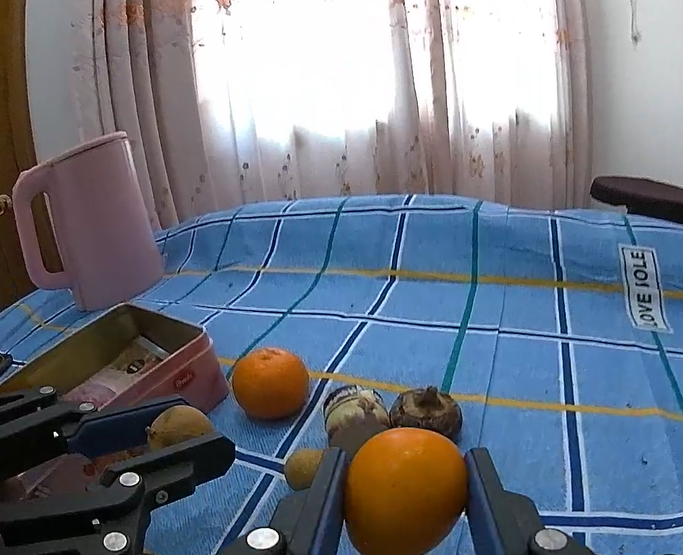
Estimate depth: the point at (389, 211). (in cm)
44.2
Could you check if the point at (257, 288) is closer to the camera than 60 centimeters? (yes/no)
Yes
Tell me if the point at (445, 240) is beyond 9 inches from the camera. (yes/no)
Yes
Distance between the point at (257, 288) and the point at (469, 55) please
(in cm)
153.4
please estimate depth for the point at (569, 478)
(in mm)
156
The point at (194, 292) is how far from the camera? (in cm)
46.5
